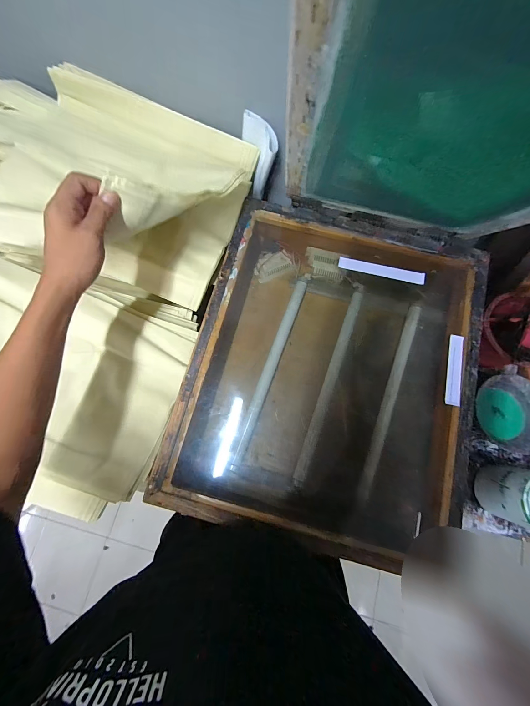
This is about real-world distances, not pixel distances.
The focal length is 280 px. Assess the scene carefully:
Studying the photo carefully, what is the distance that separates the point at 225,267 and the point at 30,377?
13.91 inches

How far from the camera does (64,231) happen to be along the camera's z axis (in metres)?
0.297

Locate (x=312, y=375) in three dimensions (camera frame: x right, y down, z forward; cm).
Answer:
(10.1, 4.7, 59.3)

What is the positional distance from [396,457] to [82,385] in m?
0.625

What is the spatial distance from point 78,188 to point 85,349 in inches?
11.67

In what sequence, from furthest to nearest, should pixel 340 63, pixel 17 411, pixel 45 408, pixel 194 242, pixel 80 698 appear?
pixel 194 242 → pixel 45 408 → pixel 17 411 → pixel 340 63 → pixel 80 698

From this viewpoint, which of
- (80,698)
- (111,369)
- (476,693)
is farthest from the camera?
(476,693)

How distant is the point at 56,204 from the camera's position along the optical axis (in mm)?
295

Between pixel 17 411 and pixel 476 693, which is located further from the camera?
pixel 476 693

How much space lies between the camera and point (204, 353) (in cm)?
49.8

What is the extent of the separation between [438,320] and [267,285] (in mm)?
400

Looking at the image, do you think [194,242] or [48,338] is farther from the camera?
[194,242]

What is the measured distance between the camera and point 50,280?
309 mm

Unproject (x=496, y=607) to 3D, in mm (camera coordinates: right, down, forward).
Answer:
(846, 933, 1015)

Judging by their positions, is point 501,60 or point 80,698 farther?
point 501,60

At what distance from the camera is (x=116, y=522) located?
122.5 centimetres

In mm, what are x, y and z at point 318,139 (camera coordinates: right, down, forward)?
(62, -248, 322)

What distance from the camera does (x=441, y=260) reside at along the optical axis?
55.3 cm

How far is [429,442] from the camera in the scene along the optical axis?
1.720ft

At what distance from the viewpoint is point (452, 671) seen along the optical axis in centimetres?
100.5

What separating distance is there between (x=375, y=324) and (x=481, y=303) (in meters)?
0.202

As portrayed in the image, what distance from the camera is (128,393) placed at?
505 millimetres

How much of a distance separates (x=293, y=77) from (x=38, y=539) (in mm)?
1705
